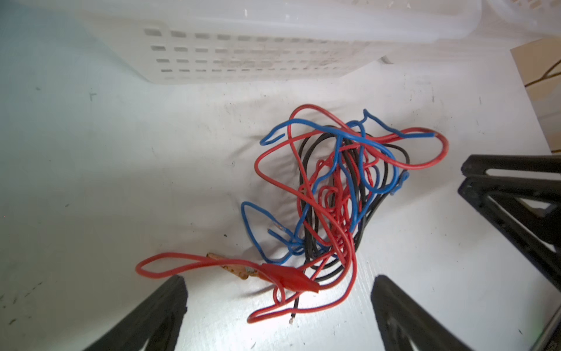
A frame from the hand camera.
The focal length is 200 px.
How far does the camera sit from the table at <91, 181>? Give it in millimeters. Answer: about 132 millimeters
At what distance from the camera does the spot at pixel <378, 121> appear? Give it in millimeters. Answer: about 220 millimeters
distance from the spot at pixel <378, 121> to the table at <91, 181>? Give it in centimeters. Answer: about 26.1 centimeters
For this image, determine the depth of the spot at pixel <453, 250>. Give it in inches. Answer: about 9.3 inches
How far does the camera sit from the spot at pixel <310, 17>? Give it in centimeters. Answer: about 8.2 centimeters
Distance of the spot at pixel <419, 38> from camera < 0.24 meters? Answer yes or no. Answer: yes
